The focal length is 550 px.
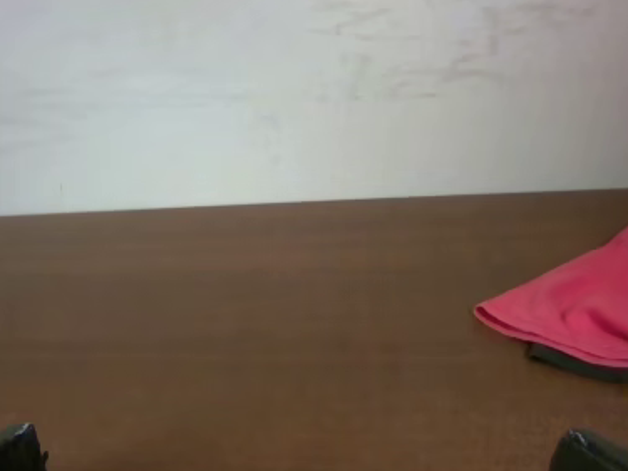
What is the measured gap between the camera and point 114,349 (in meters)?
0.40

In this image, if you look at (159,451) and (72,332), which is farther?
(72,332)

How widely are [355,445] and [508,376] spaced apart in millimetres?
113

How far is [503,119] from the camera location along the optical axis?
58.5cm

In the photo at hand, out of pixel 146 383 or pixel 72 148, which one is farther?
pixel 72 148

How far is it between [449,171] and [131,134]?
36.1cm

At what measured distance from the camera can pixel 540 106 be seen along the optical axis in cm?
57.7

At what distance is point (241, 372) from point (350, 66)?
34.6 cm

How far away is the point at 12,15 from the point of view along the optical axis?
1.850 feet

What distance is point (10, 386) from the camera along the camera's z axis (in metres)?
0.37

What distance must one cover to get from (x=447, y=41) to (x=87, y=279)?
421 millimetres

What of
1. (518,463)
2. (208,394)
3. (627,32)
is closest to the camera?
(518,463)

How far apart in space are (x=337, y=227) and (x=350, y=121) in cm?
12.1

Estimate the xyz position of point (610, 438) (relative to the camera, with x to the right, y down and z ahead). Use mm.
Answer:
(164, 112, 300)

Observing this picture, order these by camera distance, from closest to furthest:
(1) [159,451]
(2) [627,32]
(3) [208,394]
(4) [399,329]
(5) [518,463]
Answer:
1. (5) [518,463]
2. (1) [159,451]
3. (3) [208,394]
4. (4) [399,329]
5. (2) [627,32]

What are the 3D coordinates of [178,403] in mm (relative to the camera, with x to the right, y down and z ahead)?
(-88, 109, 347)

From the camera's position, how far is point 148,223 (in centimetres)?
60.1

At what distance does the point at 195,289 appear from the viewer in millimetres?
473

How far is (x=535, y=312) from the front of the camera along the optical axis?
15.06 inches

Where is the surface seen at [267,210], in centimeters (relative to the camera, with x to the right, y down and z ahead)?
(-5.3, -2.7, 60.8)

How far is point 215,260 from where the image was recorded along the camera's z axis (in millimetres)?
513

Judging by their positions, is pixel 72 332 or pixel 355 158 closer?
pixel 72 332

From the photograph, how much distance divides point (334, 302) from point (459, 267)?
117 mm
